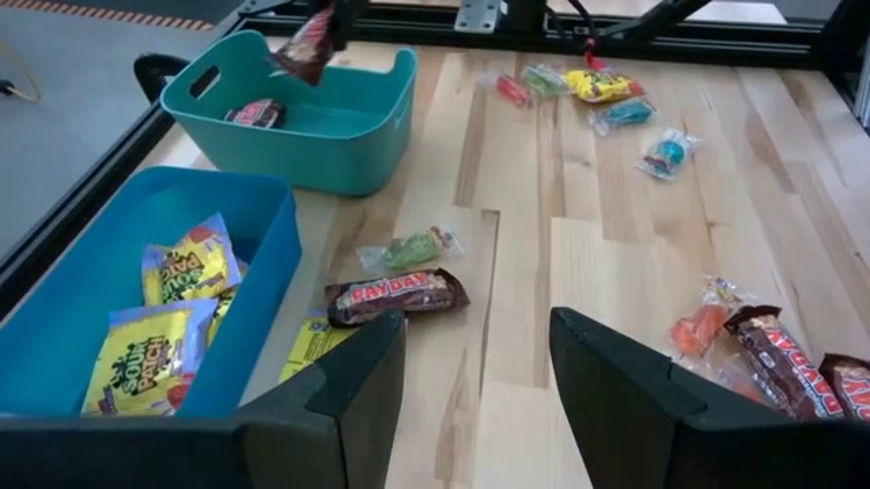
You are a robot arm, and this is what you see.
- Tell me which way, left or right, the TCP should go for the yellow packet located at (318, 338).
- In the photo, the yellow packet located at (318, 338) is found to the left of the gripper.
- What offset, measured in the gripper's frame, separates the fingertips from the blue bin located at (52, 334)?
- The end effector reaches the blue bin located at (52, 334) with its fingertips after moving 0.252 m to the left, 0.088 m down and 0.140 m forward.
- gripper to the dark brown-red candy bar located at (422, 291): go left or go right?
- With respect to the fingers, the dark brown-red candy bar located at (422, 291) is located on the left.
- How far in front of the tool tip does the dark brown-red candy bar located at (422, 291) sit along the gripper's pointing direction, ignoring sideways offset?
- The forward distance from the fingertips along the gripper's axis to the dark brown-red candy bar located at (422, 291) is 0.185 m.
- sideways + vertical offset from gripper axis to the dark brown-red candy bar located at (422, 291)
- To line the gripper up with the dark brown-red candy bar located at (422, 291) in its own frame, it should move 0.023 m to the left and 0.079 m down.
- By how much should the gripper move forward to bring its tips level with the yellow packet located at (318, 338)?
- Looking down the gripper's axis, the fingertips are behind the yellow packet located at (318, 338) by 0.166 m.
